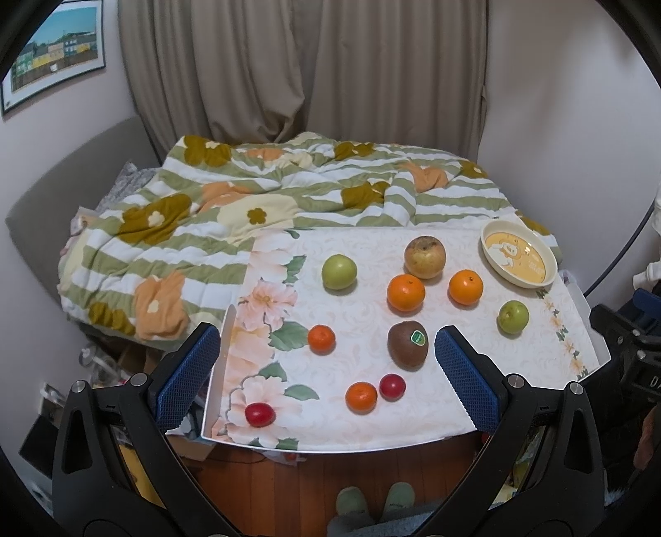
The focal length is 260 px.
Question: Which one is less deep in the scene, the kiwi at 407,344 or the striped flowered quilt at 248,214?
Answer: kiwi

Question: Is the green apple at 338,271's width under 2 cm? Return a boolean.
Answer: False

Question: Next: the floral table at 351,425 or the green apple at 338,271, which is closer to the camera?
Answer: floral table

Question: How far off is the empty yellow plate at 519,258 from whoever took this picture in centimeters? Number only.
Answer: 43.2

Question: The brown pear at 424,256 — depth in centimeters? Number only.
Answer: 37.7

